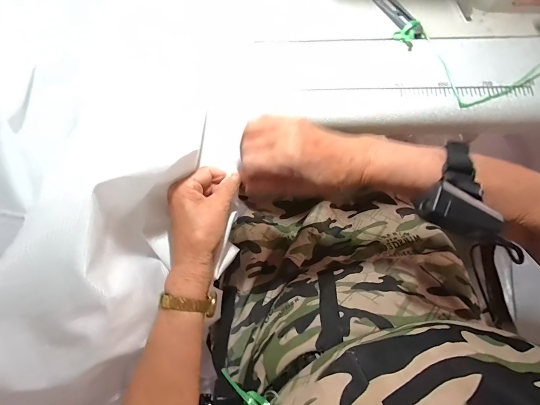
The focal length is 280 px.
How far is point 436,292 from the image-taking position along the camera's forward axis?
0.364m

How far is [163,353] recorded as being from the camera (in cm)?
24.9

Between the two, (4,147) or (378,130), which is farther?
(378,130)

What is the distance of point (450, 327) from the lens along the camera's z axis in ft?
0.766

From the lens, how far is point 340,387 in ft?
0.686

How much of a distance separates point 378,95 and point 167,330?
32.8 cm

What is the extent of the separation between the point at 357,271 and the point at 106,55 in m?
0.394

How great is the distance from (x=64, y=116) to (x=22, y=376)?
8.89 inches

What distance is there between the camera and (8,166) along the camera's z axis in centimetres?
25.8

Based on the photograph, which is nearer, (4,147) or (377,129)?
(4,147)

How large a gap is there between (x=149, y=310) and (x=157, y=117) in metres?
0.210

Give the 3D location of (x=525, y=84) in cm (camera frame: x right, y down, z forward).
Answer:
(28.5, -13.2, 30.3)

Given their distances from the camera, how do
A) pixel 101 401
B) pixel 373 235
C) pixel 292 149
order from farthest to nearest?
pixel 373 235 > pixel 101 401 > pixel 292 149

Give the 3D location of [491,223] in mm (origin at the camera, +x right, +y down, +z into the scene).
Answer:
(191, 18, 238)

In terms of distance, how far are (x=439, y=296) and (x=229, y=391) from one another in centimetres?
27.8

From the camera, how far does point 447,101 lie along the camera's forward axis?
12.19 inches

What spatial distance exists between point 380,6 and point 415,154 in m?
0.203

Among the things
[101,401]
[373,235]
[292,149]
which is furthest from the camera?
[373,235]

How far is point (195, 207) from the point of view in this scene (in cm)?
28.3

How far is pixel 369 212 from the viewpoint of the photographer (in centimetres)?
49.6

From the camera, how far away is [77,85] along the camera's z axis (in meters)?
0.289

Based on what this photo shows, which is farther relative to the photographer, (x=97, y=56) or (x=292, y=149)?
(x=97, y=56)

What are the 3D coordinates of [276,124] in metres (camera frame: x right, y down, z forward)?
(0.007, -0.076, 0.269)
